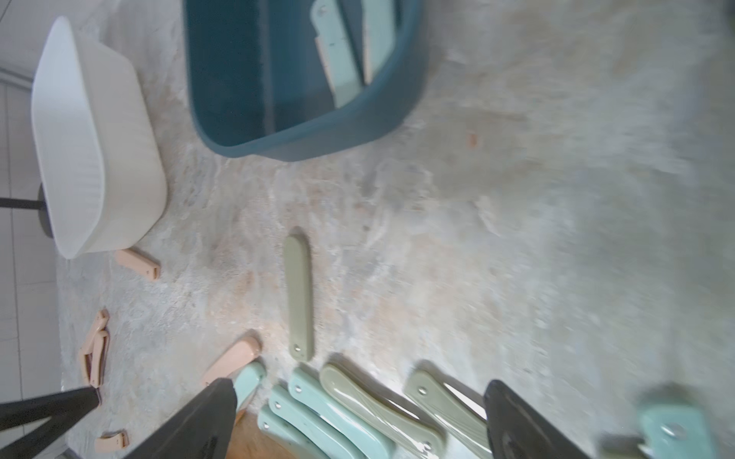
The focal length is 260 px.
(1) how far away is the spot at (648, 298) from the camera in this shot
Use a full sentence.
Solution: In this image, the depth of the spot at (648, 298) is roughly 12.5 cm.
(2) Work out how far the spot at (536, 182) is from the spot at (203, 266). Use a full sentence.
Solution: Measured in 3D, the distance from the spot at (536, 182) to the spot at (203, 266) is 31.8 cm.
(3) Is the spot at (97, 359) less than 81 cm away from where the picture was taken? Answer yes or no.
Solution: Yes.
